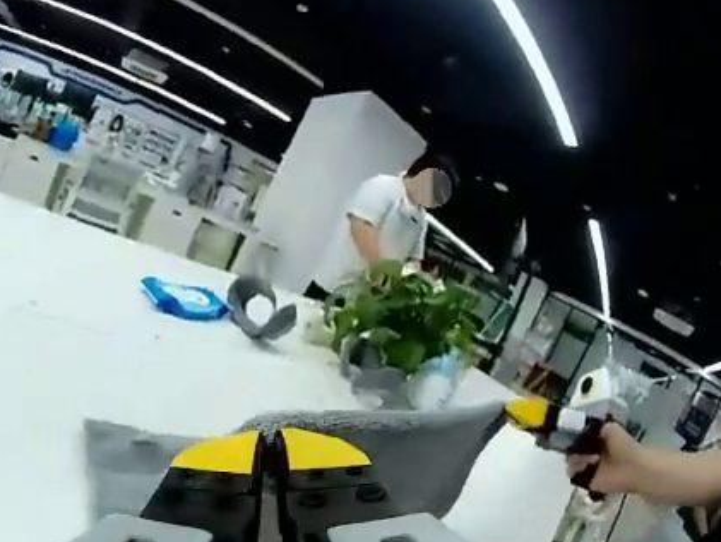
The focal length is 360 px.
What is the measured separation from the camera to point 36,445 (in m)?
0.178

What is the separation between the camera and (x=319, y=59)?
3.418 metres

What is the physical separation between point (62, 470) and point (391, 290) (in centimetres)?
73.2

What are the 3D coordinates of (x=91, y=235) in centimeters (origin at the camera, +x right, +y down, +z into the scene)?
(-68.6, -9.1, 74.4)

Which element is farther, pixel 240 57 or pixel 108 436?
pixel 240 57

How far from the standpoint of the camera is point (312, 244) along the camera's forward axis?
11.042 ft

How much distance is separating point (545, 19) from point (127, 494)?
8.870 ft

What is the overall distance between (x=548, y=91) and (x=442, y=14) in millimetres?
965

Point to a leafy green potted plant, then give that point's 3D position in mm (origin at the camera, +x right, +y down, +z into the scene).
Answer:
(405,321), at (99, 109, 784)

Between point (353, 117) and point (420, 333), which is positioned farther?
point (353, 117)

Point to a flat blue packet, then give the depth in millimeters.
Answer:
(184, 297), 657 millimeters

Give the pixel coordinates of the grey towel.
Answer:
(408, 453)

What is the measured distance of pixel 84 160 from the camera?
2.045 meters

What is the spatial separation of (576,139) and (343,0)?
2140 millimetres

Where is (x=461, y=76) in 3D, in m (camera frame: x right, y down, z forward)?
(0.977, -1.678, 2.801)

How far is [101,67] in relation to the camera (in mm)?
4087

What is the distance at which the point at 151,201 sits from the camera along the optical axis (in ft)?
7.893

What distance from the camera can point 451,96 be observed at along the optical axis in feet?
10.417

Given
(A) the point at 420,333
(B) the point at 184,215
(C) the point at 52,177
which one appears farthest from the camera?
(B) the point at 184,215

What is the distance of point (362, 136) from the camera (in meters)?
3.532
